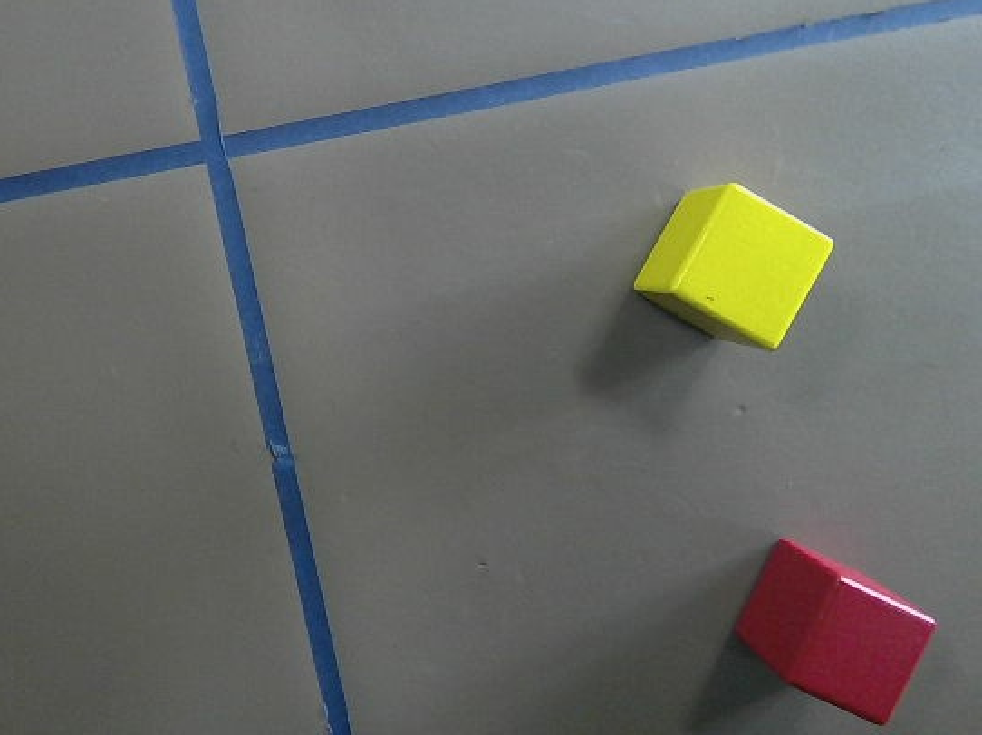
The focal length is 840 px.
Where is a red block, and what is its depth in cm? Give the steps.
Position in the image: (830, 630)
Edge pixels: (804, 688), (861, 574)
Size in pixels = √((861 - 804)² + (688 - 574)²) = 127 px
Physical size ≈ 5.1 cm
Depth = focal length · physical size / size in pixels = 840 · 5.1 / 127 = 33.7 cm
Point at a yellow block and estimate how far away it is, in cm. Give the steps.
Position in the image: (734, 265)
Edge pixels: (667, 226), (801, 303)
Size in pixels = √((801 - 667)² + (303 - 226)²) = 155 px
Physical size ≈ 6.1 cm
Depth = focal length · physical size / size in pixels = 840 · 6.1 / 155 = 33.1 cm
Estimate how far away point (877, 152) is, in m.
0.378
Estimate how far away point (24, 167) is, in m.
0.352
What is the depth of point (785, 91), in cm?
37.4
